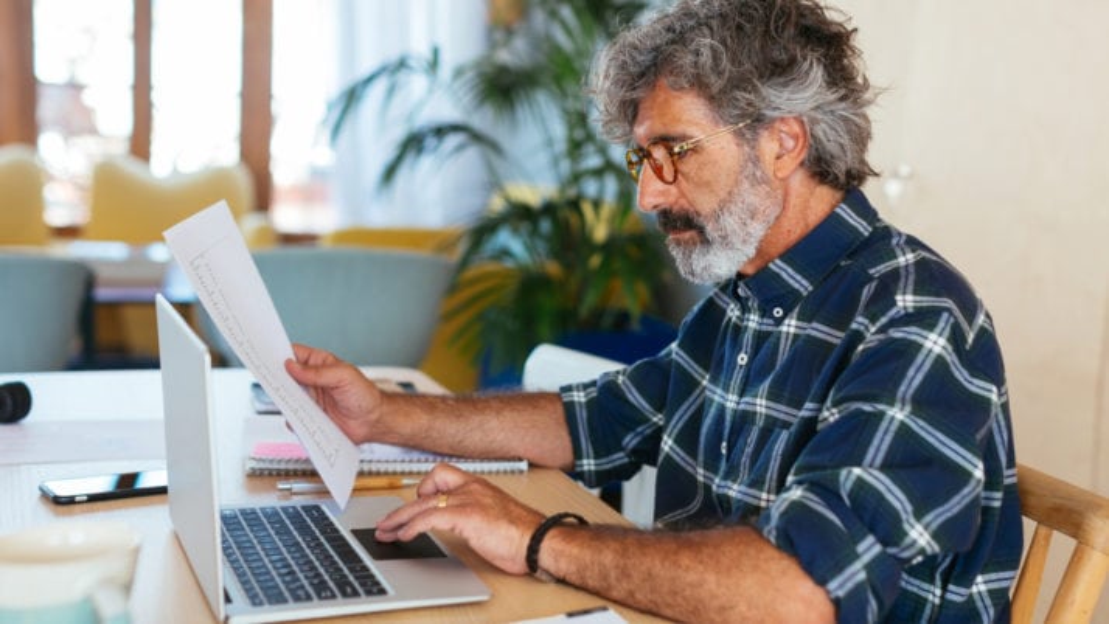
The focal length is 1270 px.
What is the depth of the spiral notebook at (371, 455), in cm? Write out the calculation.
Opposite edges: (246, 460), (527, 462)
Physical size parallel to the image plane ≈ 32.9 cm
Apparent size = √((527 − 246)² + (462 − 460)²) = 281 px
Depth = focal length × physical size ÷ apparent size = 1270 × 32.9 ÷ 281 = 148.7 cm
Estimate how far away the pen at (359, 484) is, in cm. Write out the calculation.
Opposite edges: (276, 488), (420, 481)
Physical size parallel to the image plane ≈ 16.0 cm
Apparent size = √((420 − 276)² + (488 − 481)²) = 144 px
Depth = focal length × physical size ÷ apparent size = 1270 × 16.0 ÷ 144 = 141.1 cm
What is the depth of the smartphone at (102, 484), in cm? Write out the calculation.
Opposite edges: (41, 494), (167, 480)
Physical size parallel to the image plane ≈ 13.1 cm
Apparent size = √((167 − 41)² + (494 − 480)²) = 127 px
Depth = focal length × physical size ÷ apparent size = 1270 × 13.1 ÷ 127 = 131.0 cm
